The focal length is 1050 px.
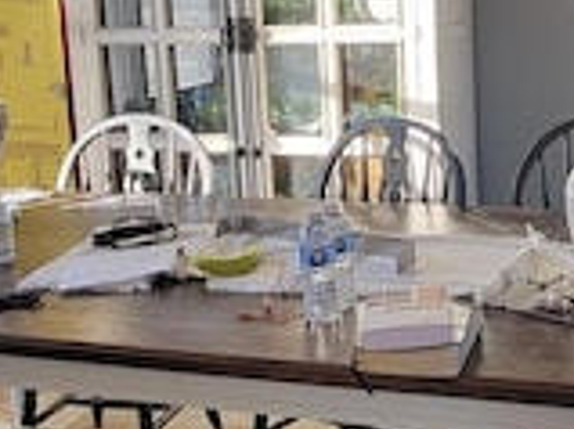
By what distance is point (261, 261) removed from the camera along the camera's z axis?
2041 millimetres

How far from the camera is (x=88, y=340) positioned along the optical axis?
68.2 inches

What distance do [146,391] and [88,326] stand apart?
16 cm

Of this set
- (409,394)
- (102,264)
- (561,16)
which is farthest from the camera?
(561,16)

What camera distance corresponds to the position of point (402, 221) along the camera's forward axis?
2263 millimetres

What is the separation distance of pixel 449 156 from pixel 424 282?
28.5 inches

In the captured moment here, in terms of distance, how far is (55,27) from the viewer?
3629mm

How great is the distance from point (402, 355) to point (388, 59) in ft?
5.78

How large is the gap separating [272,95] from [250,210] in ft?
3.17

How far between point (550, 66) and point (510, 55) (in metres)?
0.13

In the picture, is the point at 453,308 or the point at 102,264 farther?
the point at 102,264

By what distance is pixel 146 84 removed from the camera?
3.56 metres

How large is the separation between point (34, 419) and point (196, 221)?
78 centimetres

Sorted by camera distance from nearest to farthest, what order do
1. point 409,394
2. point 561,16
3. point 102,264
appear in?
point 409,394 < point 102,264 < point 561,16

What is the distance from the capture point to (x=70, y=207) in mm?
2606

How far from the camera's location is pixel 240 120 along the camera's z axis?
336cm

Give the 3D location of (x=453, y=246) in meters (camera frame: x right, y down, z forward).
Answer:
(0.33, 0.06, 2.04)

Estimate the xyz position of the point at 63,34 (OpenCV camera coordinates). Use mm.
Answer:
(-724, -608, 3613)

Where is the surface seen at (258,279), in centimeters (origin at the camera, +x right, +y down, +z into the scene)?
(-4, 11, 196)

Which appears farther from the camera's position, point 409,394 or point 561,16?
point 561,16

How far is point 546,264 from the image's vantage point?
1.81 metres

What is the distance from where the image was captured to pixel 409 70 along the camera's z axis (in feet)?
10.1

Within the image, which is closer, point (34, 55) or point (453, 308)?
point (453, 308)
